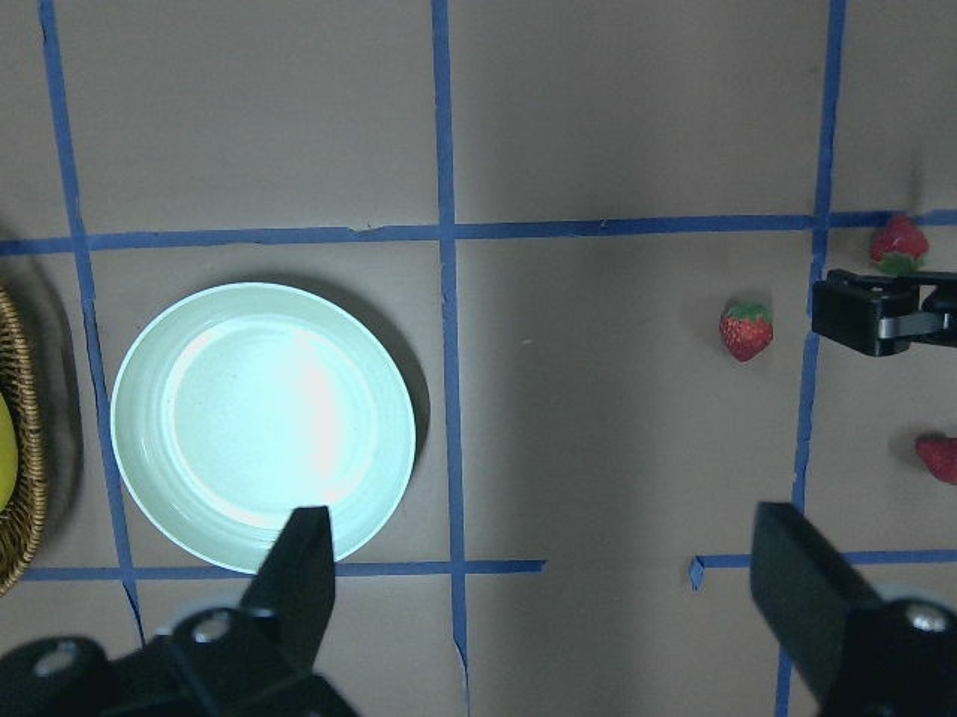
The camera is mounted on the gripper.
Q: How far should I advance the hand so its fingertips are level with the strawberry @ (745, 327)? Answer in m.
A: 0.281
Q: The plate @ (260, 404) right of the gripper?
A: no
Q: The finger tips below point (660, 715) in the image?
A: no
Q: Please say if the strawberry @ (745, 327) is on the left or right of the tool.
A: right
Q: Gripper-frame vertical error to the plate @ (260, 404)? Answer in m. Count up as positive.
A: -0.057
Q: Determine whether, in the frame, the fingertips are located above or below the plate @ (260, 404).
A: below
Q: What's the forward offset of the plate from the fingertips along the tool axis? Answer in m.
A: 0.298
